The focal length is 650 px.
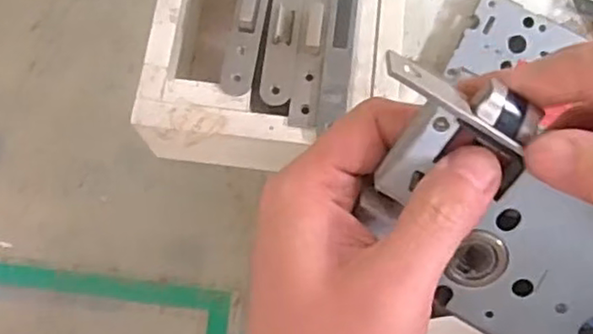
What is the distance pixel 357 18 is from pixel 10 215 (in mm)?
1451

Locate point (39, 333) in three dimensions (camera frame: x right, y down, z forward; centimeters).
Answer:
(-61.4, 39.2, 162.7)

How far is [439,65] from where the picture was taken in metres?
0.51

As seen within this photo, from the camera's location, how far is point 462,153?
221 mm

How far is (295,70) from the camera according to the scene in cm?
44.9

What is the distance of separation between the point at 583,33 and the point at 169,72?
32.4cm

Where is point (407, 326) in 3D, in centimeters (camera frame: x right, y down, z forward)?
(3.5, 4.9, 20.8)

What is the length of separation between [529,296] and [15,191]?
1.65 meters

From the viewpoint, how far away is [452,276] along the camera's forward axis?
0.25 metres

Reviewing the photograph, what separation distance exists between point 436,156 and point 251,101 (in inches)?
9.45

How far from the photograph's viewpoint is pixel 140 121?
44.4 cm

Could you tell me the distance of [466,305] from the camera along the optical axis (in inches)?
9.88

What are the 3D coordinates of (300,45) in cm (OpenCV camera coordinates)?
(0.3, -8.6, 45.1)

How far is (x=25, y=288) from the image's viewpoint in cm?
164.9

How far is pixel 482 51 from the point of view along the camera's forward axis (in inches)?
19.59

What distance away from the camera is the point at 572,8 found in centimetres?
50.8
